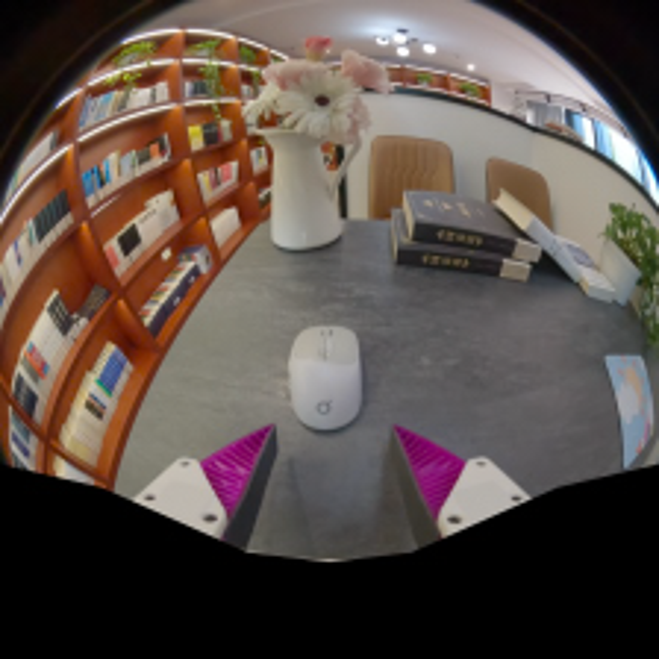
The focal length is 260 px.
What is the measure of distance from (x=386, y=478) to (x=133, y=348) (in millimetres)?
1618

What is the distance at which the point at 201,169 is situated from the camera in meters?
1.568

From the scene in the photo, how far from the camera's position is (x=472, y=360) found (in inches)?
9.52

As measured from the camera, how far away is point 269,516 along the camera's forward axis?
0.512 feet

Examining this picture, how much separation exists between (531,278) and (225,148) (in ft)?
7.928

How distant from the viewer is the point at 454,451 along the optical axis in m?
0.181

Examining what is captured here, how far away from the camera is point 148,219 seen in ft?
3.625

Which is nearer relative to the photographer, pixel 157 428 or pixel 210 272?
pixel 157 428

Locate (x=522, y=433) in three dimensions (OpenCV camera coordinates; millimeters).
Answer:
(183, 100, 176)

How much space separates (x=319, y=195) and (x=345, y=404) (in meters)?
0.320

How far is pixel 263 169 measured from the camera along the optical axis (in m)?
2.276

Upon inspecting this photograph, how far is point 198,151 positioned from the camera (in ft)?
4.153

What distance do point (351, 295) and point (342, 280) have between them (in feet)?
0.113

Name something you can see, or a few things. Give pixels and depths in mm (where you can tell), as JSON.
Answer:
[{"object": "green plant", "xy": [636, 260]}, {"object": "grey table", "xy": [442, 339], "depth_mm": 265}, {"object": "white computer mouse", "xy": [325, 378], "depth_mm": 203}]

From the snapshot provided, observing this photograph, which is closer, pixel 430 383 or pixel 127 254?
pixel 430 383

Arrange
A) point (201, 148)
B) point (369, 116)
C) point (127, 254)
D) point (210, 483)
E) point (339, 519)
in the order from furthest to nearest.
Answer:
1. point (201, 148)
2. point (127, 254)
3. point (369, 116)
4. point (339, 519)
5. point (210, 483)

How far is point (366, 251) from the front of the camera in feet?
1.311

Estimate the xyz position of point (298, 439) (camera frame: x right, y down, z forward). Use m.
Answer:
(-0.027, 0.094, 0.203)
